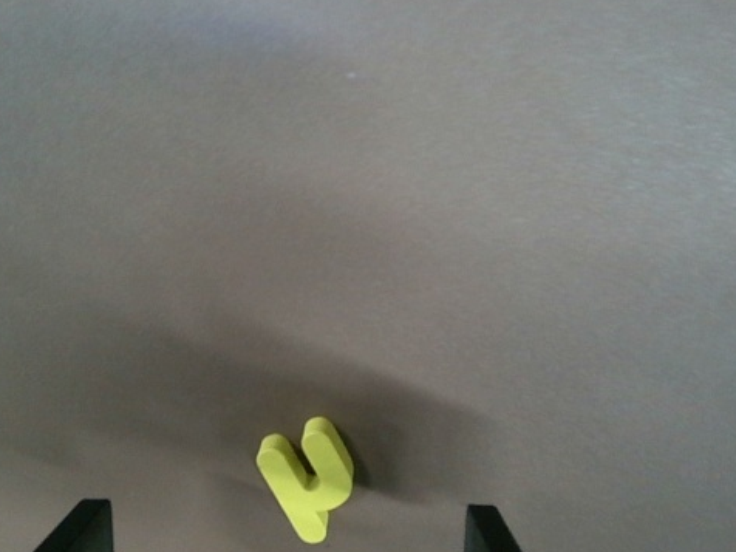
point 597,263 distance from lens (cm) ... 15.4
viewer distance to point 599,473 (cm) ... 17.0
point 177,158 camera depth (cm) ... 14.9
